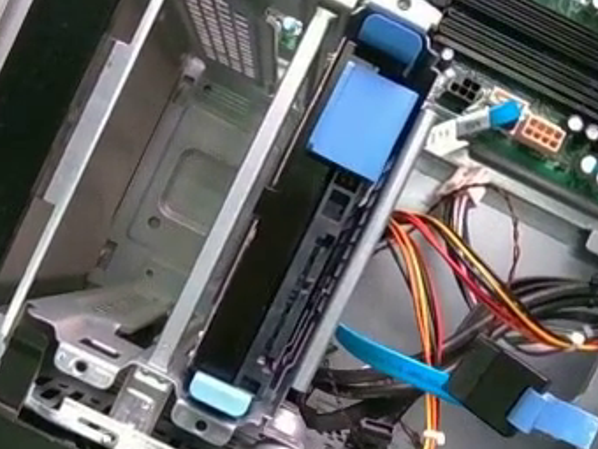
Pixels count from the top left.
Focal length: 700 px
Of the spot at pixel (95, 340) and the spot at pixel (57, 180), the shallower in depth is the spot at pixel (57, 180).
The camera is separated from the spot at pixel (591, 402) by 286 mm.
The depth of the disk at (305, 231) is 192 mm.
